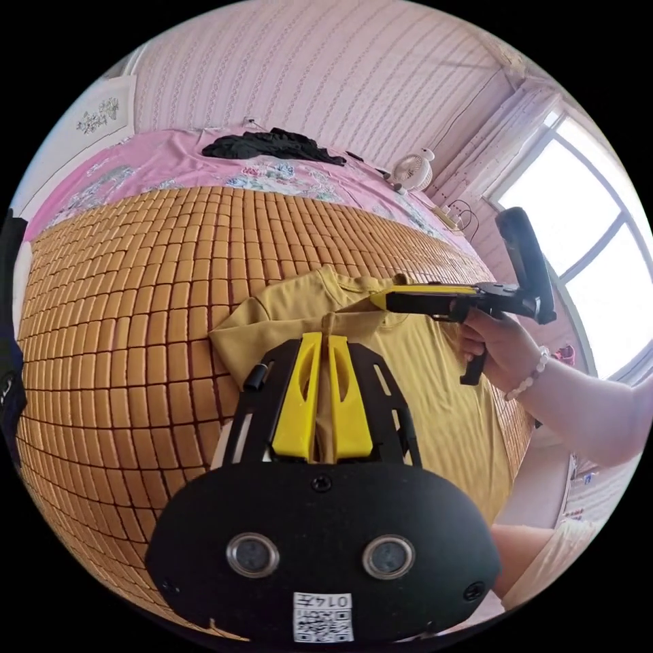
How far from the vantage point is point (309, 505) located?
4.0 centimetres

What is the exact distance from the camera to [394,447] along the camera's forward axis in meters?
0.061

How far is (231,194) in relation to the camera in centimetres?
36.4

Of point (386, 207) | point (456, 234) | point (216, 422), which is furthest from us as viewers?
point (456, 234)

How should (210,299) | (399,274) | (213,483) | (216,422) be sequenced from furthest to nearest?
1. (399,274)
2. (210,299)
3. (216,422)
4. (213,483)

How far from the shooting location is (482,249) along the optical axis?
156.8 cm

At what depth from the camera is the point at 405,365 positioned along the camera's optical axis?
31.9cm

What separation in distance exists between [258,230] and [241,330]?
23.9 centimetres

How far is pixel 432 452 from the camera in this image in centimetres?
25.6

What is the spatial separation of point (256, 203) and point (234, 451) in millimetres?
505

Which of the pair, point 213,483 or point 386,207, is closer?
point 213,483

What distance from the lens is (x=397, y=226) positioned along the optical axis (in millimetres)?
640

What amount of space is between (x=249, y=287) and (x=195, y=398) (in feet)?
0.558

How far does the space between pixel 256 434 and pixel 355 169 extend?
1346mm

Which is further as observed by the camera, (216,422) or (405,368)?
(405,368)

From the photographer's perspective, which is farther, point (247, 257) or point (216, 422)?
point (247, 257)

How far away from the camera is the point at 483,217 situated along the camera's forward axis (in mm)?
1470

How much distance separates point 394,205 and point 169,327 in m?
0.992

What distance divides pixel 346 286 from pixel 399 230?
18.15 inches

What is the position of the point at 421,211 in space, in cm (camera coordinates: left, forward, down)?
(-58.5, 98.8, -77.7)

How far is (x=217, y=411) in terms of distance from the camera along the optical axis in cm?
17.7

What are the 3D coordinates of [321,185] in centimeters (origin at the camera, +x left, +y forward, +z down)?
(2.8, 57.6, -54.0)

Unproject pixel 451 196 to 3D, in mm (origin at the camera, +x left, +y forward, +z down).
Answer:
(-1413, 1596, -1573)
